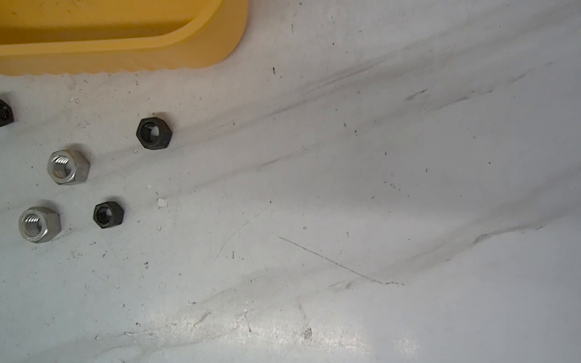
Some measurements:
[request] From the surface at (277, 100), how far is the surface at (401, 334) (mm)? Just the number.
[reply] 187
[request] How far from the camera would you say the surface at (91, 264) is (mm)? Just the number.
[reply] 269
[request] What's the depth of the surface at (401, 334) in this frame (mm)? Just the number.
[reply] 222
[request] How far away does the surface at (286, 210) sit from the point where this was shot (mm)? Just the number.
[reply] 243
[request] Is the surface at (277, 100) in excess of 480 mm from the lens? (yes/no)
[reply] no
